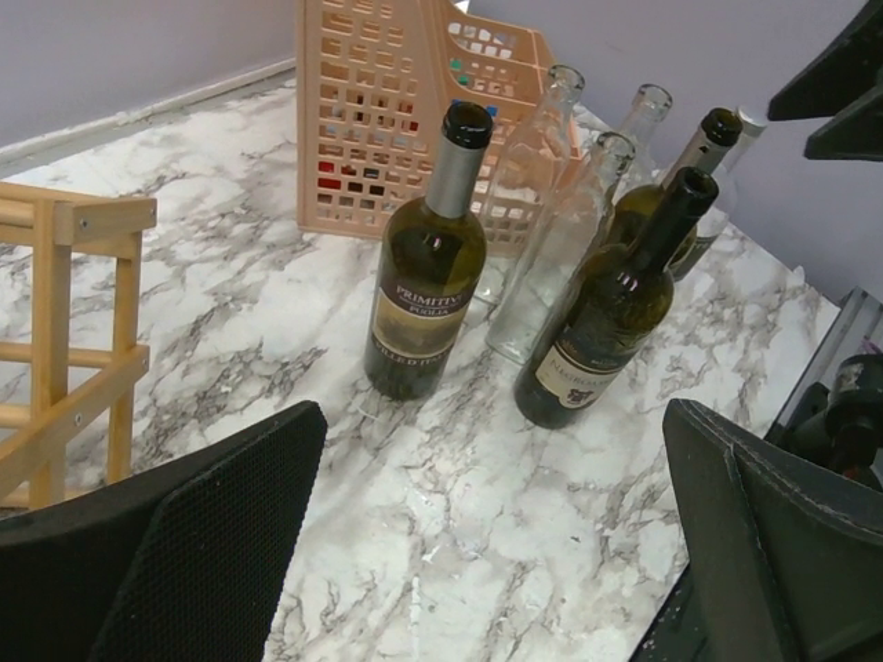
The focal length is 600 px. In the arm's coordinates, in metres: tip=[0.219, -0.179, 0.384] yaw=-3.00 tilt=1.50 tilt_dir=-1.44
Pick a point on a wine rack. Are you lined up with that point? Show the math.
Wine rack: at (53, 316)
Going straight down, the gripper lands at: (368, 648)
Gap right in the picture ≈ -0.190 m
Gap up in the picture ≈ 0.112 m
Picture right, in the arm's axes = (cos(yaw), sin(yaw)) = (cos(-3.00), sin(-3.00)) = (-0.990, -0.141)
Picture up, in the arm's axes = (-sin(yaw), cos(yaw)) = (0.141, -0.990)
Move = gap right × picture right + gap up × picture up = -0.190 × (-0.990, -0.141) + 0.112 × (0.141, -0.990) = (0.204, -0.084) m
Target = tip + move = (0.219, -0.179) + (0.204, -0.084) = (0.423, -0.263) m
Distance to move = √(0.204² + (-0.084)²) = 0.221 m
Lined up (within 0.02 m)? 0.221 ≥ 0.02, so no
